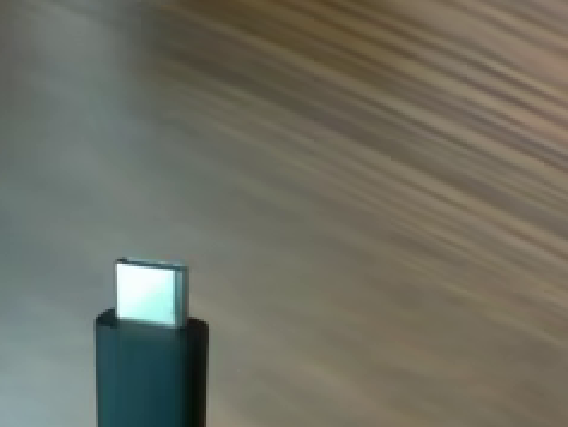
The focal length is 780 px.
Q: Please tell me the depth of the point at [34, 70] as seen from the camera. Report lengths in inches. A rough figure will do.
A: 7 inches, roughly.
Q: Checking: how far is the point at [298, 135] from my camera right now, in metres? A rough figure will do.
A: I'd say 0.16 metres.
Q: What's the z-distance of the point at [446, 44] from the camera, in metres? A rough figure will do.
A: Depth: 0.15 metres.
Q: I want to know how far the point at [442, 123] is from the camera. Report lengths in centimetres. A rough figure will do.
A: 16 centimetres or so.
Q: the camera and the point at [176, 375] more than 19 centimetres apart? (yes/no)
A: no
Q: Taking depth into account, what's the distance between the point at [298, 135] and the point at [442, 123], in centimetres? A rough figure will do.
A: 3 centimetres
